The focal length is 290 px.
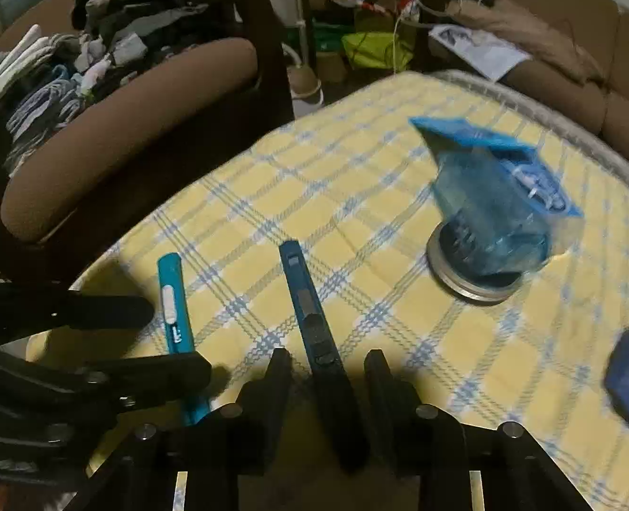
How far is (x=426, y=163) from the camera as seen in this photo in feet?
0.672

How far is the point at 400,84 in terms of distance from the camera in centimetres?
31.0

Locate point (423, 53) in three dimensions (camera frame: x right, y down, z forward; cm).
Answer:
(36.3, -71.0, 78.5)

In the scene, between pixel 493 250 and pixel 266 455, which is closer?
pixel 266 455

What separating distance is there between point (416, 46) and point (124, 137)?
0.959 m

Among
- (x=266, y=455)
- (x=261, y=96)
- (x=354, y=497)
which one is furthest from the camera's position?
(x=261, y=96)

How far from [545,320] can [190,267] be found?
0.210 meters

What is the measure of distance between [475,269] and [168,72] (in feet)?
2.260

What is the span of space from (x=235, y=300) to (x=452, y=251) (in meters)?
0.117

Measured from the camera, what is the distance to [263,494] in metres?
0.092

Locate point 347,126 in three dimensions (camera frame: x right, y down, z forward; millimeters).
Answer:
(29, -118, 246)

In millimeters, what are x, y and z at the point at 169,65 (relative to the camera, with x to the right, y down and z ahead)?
(-334, -445, 509)

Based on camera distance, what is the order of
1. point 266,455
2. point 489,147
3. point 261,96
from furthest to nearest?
point 261,96, point 489,147, point 266,455

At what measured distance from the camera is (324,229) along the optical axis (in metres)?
0.173

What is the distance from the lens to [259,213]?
0.616ft

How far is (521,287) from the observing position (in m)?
0.134

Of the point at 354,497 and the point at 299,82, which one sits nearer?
the point at 354,497

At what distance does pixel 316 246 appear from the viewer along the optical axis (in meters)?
0.166

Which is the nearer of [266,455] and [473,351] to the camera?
[266,455]

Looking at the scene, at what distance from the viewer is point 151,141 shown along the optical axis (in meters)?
0.527

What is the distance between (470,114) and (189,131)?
0.582 meters

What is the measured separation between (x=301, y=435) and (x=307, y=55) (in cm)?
120.6

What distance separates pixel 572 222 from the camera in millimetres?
132
